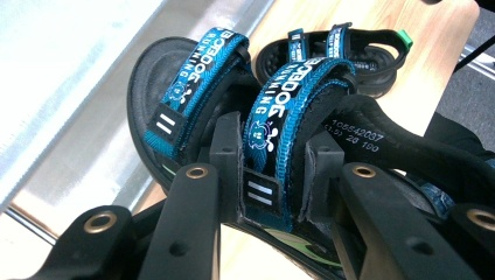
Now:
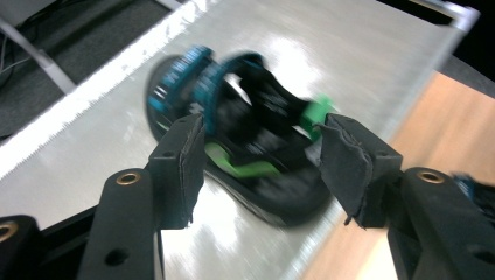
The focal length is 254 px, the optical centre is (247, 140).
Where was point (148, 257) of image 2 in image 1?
on the gripper
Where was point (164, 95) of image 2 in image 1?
moved
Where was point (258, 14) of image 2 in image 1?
out of view
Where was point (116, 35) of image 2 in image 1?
out of view
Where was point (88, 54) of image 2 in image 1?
out of view
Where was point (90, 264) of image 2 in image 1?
on the gripper
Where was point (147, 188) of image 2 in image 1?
on the gripper
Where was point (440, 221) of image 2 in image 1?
on the gripper
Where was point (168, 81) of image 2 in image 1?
moved
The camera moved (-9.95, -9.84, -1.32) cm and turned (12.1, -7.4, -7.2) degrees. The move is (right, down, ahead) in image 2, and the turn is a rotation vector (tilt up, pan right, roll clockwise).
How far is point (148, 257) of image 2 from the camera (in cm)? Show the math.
Match in image 1: it moves with the camera, so can't triangulate
Depth by eye ≈ 4.9 cm
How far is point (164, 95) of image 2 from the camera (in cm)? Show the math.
Match in image 1: it moved, so can't triangulate
Depth by eye ≈ 19.7 cm
